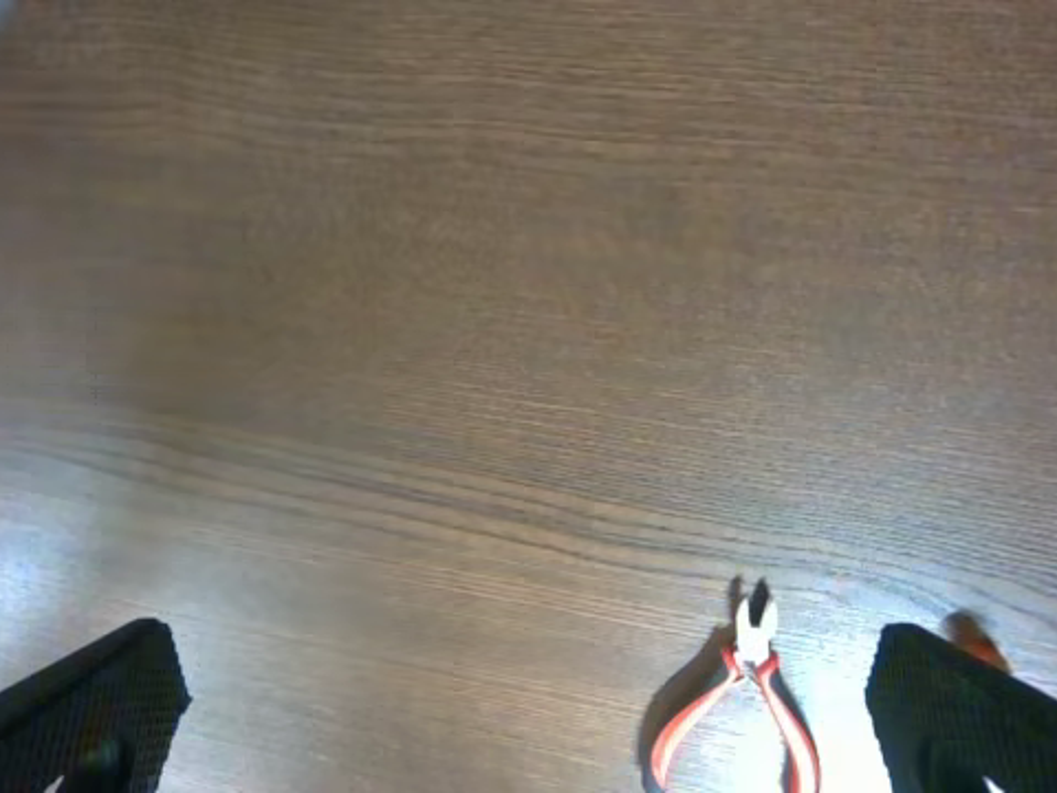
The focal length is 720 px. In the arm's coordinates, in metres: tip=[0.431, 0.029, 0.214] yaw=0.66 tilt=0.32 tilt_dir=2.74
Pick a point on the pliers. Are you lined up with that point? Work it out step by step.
Pliers: at (752, 659)
Going straight down, the gripper lands at: (601, 397)
Gap right in the image ≈ 0.068 m
Gap up in the image ≈ -0.115 m
Image right, in the arm's axes = (cos(yaw), sin(yaw)) = (cos(0.66), sin(0.66)) = (0.790, 0.613)
Image up, in the arm's axes = (-sin(yaw), cos(yaw)) = (-0.613, 0.790)
Move = gap right × image right + gap up × image up = 0.068 × (0.790, 0.613) + (-0.115) × (-0.613, 0.790) = (0.124, -0.049) m
New position = tip + move = (0.431, 0.029) + (0.124, -0.049) = (0.555, -0.020) m
Distance to move = √(0.124² + (-0.049)²) = 0.133 m
Lined up (within 0.02 m)? 0.133 ≥ 0.02, so no
